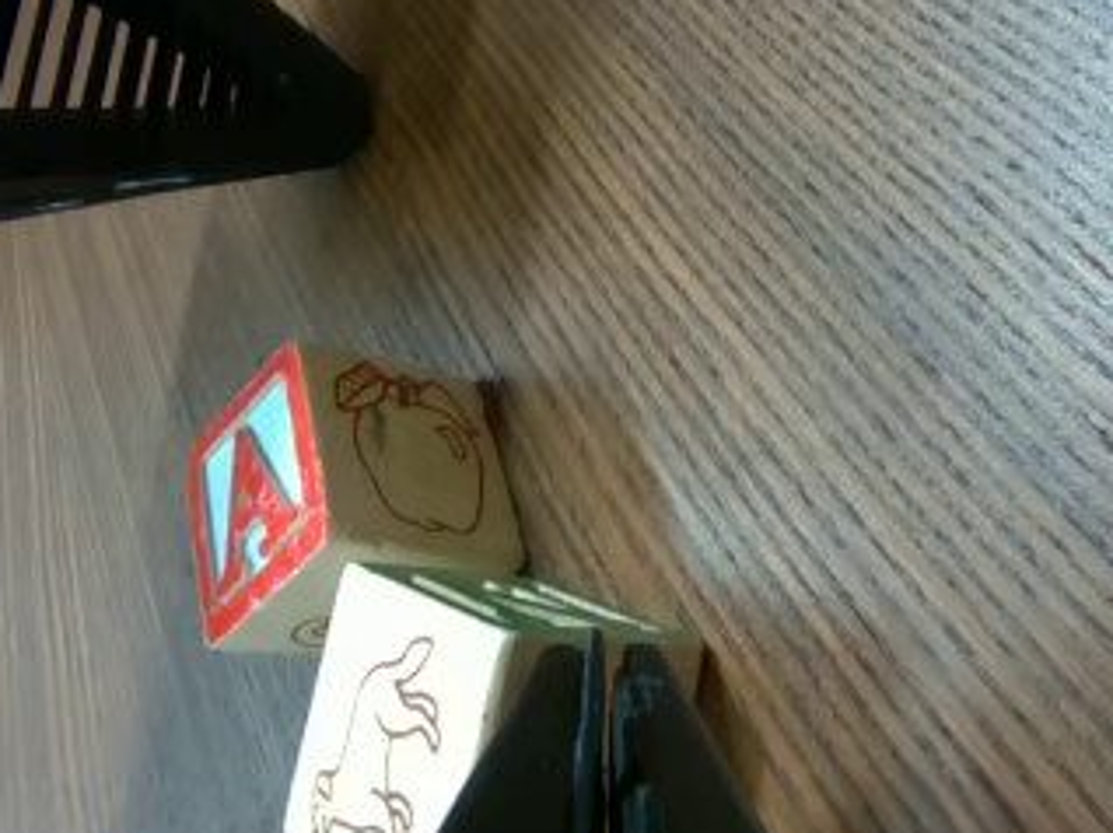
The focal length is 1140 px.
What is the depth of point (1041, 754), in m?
0.096
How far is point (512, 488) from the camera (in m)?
0.152
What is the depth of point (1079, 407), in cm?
10.1
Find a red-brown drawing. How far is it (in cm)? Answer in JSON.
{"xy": [393, 715], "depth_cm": 11.0}
